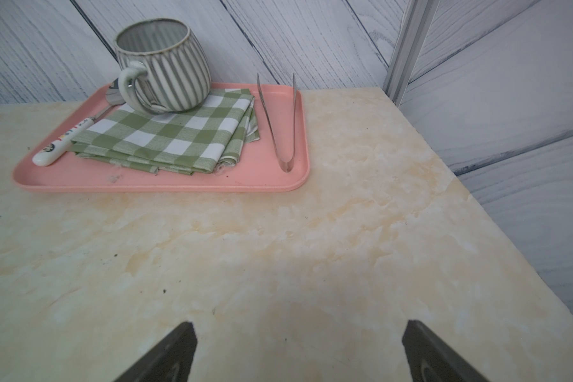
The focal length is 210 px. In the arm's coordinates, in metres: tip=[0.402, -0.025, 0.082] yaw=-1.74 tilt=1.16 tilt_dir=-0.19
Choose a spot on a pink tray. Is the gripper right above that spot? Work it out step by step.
Pink tray: at (73, 174)
Spot straight below the gripper: (297, 351)
Gap right in the picture ~ -0.249 m
Gap up in the picture ~ 0.147 m
Picture right, in the arm's axes = (cos(yaw), sin(yaw)) = (cos(-1.74), sin(-1.74)) = (-0.168, -0.986)
Picture up, in the arm's axes = (-sin(yaw), cos(yaw)) = (0.986, -0.168)
Move = gap right * picture right + gap up * picture up = -0.249 * (-0.168, -0.986) + 0.147 * (0.986, -0.168) = (0.187, 0.221) m
Goal = tip + move = (0.402, -0.025) + (0.187, 0.221) = (0.589, 0.196) m
Length of the move = sqrt(0.187**2 + 0.221**2) = 0.289 m
Lined up (within 0.02 m)? 0.289 >= 0.02, so no
